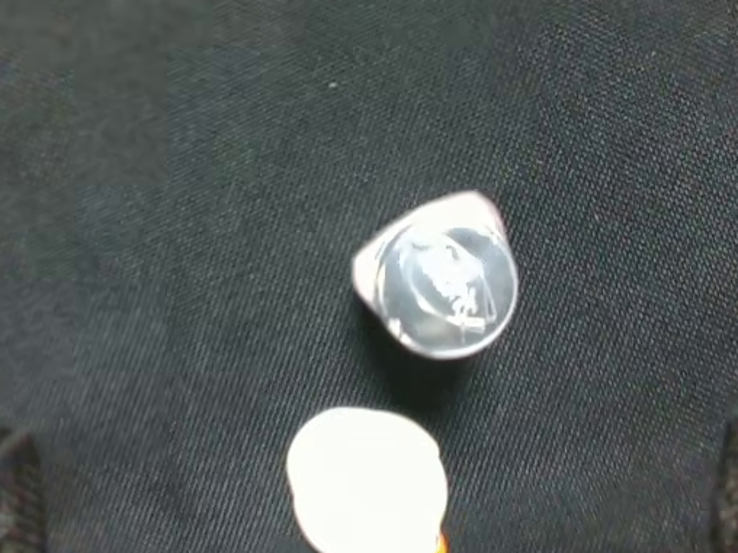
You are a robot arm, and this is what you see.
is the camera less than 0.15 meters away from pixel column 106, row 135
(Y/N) N
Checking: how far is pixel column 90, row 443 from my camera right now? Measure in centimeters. 28.0 centimeters
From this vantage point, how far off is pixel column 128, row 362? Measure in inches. 11.0 inches
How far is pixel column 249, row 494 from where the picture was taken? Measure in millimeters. 279 millimeters
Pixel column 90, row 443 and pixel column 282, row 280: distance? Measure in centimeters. 8.0 centimeters
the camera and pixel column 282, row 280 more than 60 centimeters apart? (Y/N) N
